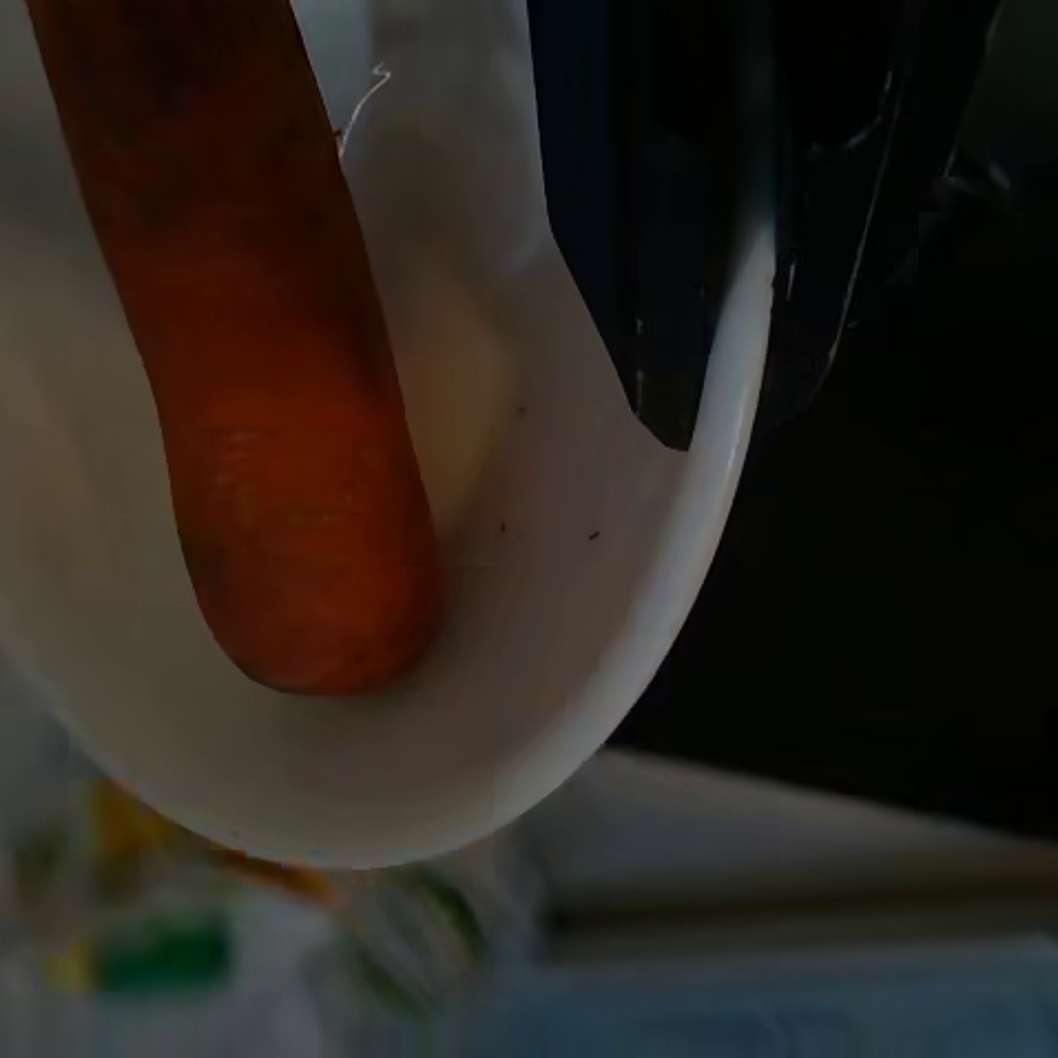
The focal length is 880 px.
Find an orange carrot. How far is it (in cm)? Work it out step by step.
Location: (260, 333)
Edge pixels: (142, 361), (378, 294)
Apparent span = √((378 - 142)² + (361 - 294)²) = 245 px
True span ≈ 2.9 cm
Distance from the camera = focal length · true span / apparent span = 880 · 2.9 / 245 = 10.4 cm
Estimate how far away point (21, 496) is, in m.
0.132
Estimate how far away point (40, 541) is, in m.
0.131
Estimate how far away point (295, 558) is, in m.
0.106
